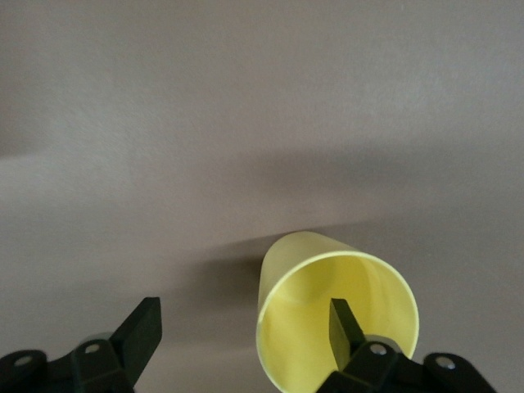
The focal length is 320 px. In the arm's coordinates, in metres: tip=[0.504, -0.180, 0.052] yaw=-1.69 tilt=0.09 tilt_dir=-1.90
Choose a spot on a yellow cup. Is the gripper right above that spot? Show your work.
Yellow cup: pixel (308, 284)
Spot straight below the gripper: (242, 285)
Error right in the picture ≈ 0.044 m
Error up in the picture ≈ -0.002 m
Picture right, in the arm's axes = (cos(yaw), sin(yaw)) = (cos(-1.69), sin(-1.69)) = (-0.119, -0.993)
Picture up, in the arm's axes = (-sin(yaw), cos(yaw)) = (0.993, -0.119)
Move = error right · picture right + error up · picture up = 0.044 · (-0.119, -0.993) + (-0.002) · (0.993, -0.119) = (-0.007, -0.043) m
Goal = tip + move = (0.504, -0.180) + (-0.007, -0.043) = (0.497, -0.223) m
Length of the move = √((-0.007)² + (-0.043)²) = 0.044 m
Lined up (within 0.02 m)? 0.044 ≥ 0.02, so no
